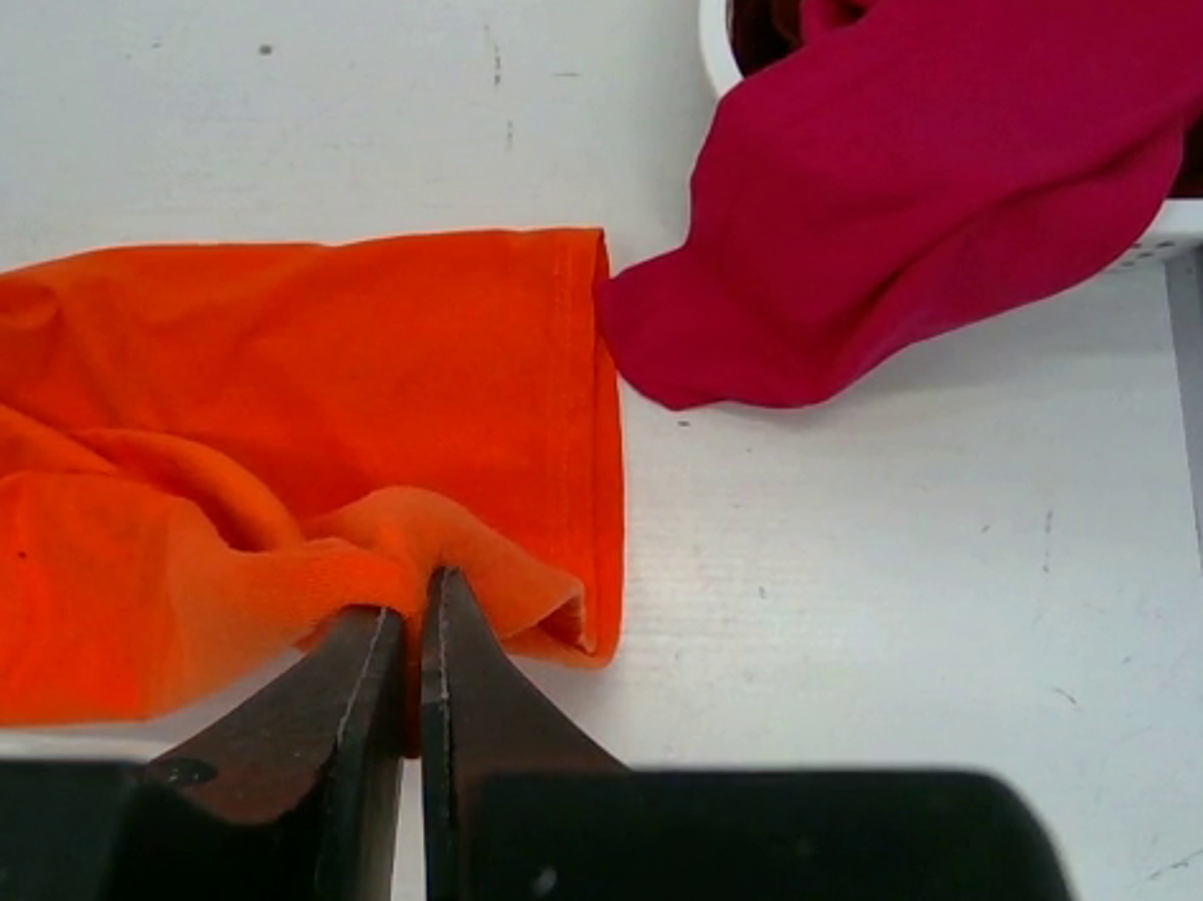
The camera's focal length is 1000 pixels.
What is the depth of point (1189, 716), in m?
0.36
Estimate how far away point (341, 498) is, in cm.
41.0
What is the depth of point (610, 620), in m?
0.38
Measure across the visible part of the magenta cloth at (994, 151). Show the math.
Real size ≈ 14.2 cm
Endpoints: (802, 6), (1122, 248)
Size in the image = sqrt((1122 - 802)^2 + (248 - 6)^2) = 401 px
